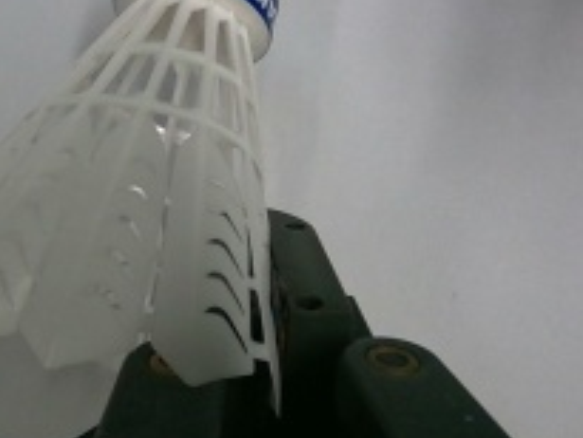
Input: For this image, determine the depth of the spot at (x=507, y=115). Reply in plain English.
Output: It's roughly 0.147 m from the lens.
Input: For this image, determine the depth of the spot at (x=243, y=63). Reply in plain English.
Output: It's roughly 0.084 m from the lens.
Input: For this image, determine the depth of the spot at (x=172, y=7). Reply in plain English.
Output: It's roughly 0.080 m from the lens.
